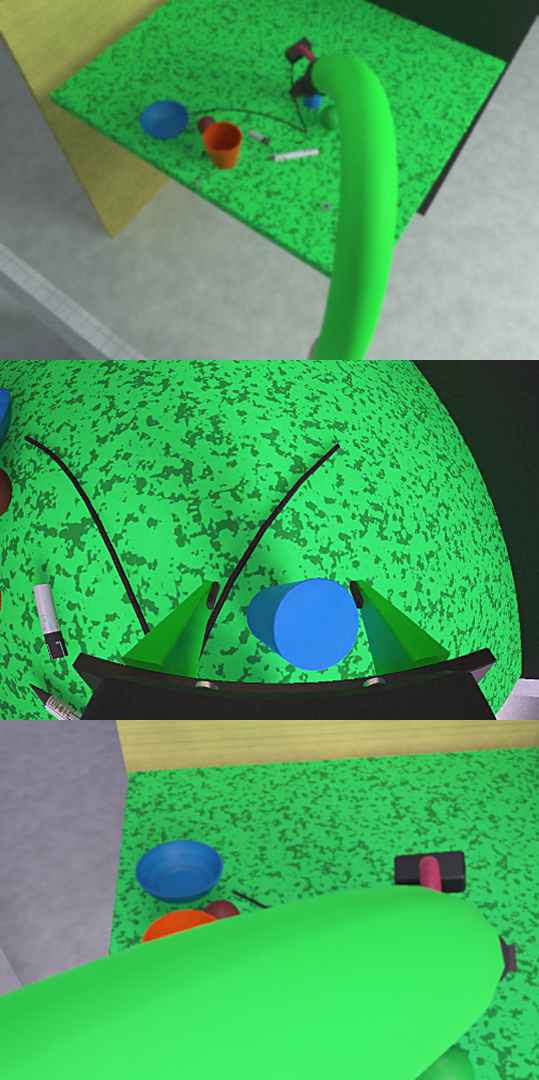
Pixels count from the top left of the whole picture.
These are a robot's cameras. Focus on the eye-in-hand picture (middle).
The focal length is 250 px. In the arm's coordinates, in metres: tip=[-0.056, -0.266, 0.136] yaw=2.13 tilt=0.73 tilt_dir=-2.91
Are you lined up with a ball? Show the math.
Ball: pixel (3, 492)
Spot straight below the gripper: (255, 590)
Gap right in the image ~ -0.204 m
Gap up in the image ~ 0.049 m
Image right, in the arm's axes = (cos(yaw), sin(yaw)) = (cos(2.13), sin(2.13)) = (-0.531, 0.848)
Image up, in the arm's axes = (-sin(yaw), cos(yaw)) = (-0.848, -0.531)
Move = gap right * image right + gap up * image up = -0.204 * (-0.531, 0.848) + 0.049 * (-0.848, -0.531) = (0.067, -0.199) m
New position = tip + move = (-0.056, -0.266) + (0.067, -0.199) = (0.011, -0.465) m
Distance to move = sqrt(0.067**2 + (-0.199)**2) = 0.210 m
Lined up (within 0.02 m)? 0.210 >= 0.02, so no
